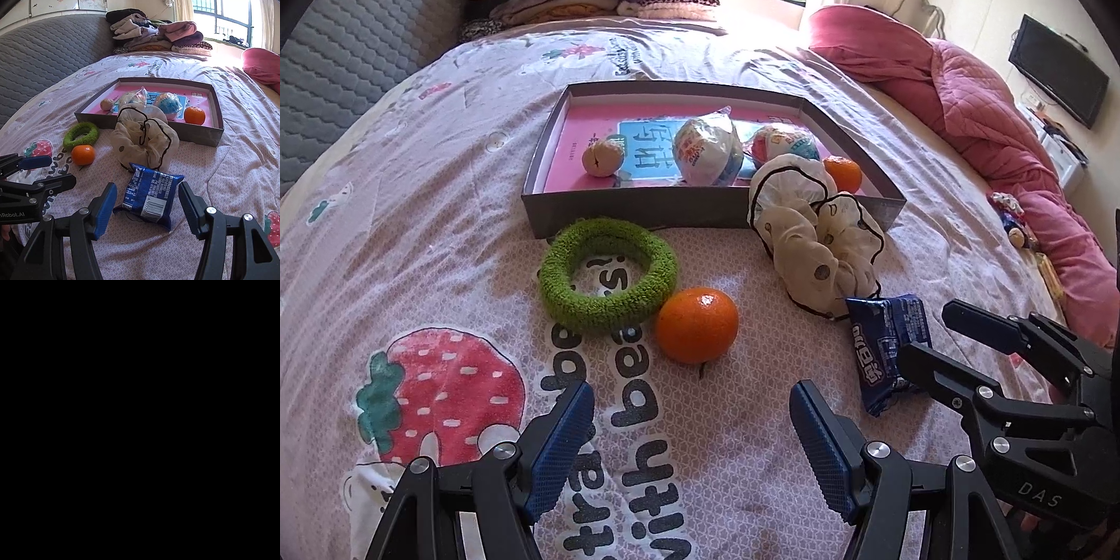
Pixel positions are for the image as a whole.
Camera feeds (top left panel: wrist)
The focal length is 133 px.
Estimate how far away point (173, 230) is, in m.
0.127
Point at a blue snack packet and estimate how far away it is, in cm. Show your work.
Pixel: (152, 196)
Endpoints: (126, 187), (173, 202)
Apparent size = sqrt((173 - 126)^2 + (202 - 187)^2) = 49 px
Actual size: about 5.3 cm
Distance = focal length * actual size / apparent size = 133 * 5.3 / 49 = 14.4 cm
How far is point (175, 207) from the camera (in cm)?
14.5
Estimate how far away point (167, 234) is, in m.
0.125
